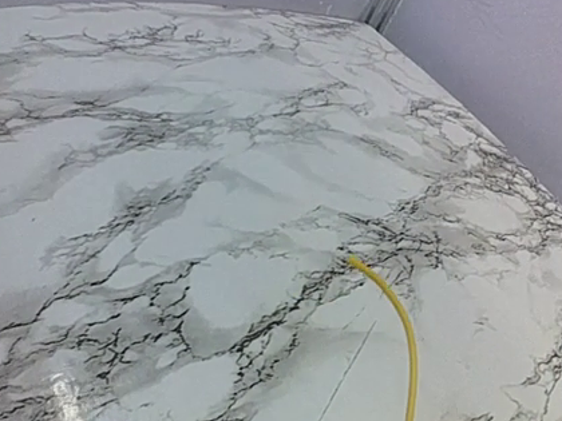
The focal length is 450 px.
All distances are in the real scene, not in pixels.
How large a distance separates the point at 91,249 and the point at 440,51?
0.556m

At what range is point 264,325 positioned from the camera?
214 mm

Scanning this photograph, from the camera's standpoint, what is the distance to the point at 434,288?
10.64 inches

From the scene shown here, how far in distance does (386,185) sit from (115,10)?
0.319 metres

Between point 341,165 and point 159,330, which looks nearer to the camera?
point 159,330

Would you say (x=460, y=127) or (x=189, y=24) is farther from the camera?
(x=460, y=127)

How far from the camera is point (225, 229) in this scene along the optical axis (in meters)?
0.250

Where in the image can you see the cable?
(411,389)

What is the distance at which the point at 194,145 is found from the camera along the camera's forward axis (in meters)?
0.295

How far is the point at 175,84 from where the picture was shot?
341 mm

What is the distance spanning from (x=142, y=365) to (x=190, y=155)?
0.146 meters

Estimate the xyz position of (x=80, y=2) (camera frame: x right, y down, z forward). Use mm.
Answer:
(-210, -220, 409)

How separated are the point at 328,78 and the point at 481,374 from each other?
311 mm

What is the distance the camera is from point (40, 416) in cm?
14.9

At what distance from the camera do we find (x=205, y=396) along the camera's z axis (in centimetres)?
17.9

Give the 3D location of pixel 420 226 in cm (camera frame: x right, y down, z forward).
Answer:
(10.0, 1.1, 31.1)

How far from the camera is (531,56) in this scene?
1.587 ft

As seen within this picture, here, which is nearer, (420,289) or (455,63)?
(420,289)
